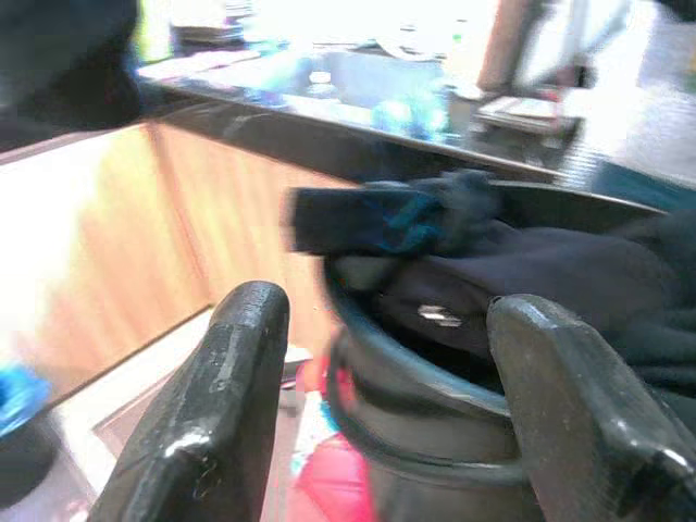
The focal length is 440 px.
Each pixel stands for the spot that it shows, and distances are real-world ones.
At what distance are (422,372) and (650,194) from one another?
30.0 cm

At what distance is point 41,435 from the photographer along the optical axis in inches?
37.88

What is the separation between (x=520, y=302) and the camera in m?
0.092

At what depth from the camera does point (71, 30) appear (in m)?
0.207

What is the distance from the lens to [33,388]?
92.3 centimetres

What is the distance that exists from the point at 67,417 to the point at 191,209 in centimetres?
55.5

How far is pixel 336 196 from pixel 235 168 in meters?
0.748

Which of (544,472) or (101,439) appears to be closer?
(544,472)

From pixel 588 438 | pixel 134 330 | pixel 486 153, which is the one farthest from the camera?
pixel 134 330

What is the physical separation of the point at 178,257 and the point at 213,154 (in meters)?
0.304

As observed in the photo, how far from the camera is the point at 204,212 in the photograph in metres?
1.037

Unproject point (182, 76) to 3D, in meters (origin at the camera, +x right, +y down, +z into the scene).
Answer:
(-0.375, -0.402, 0.964)

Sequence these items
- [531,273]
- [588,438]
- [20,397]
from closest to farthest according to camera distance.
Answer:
[588,438]
[531,273]
[20,397]

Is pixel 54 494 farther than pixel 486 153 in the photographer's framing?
Yes

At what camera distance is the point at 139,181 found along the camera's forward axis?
1.000 m

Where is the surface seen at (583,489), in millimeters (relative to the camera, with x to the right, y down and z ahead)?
(34, 34, 65)

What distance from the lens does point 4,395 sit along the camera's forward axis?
0.883 meters

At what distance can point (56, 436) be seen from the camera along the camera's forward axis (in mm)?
977

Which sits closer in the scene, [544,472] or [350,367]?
[544,472]

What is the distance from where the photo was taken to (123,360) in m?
1.091

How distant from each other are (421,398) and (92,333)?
1064 mm

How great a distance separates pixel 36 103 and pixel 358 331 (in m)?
0.190

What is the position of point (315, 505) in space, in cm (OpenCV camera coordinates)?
(-3.6, 24.3, 43.2)
